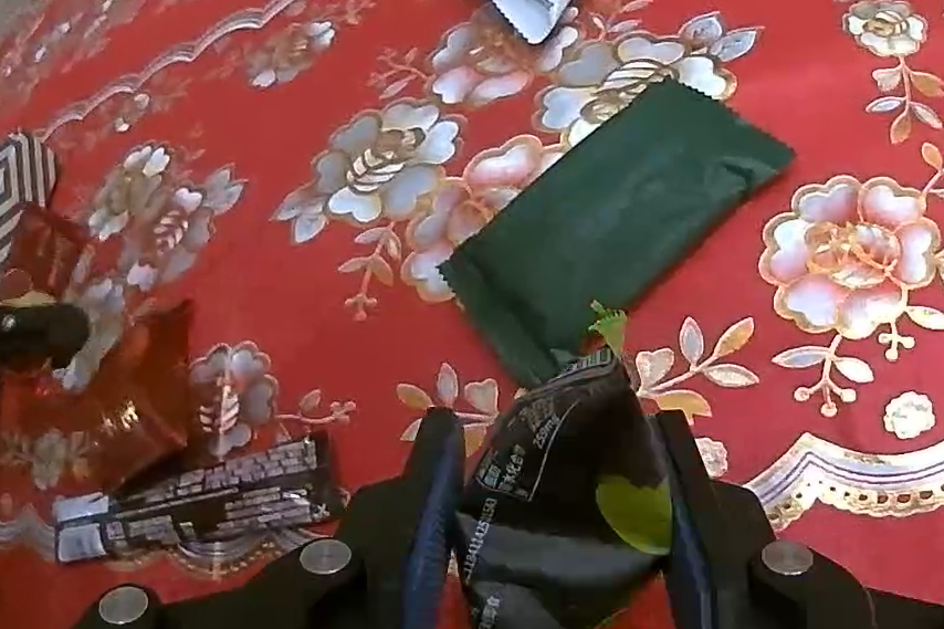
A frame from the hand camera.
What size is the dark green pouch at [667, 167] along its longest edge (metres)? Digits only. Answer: 0.09
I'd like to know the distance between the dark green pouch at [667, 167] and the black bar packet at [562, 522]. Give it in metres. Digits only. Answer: 0.11
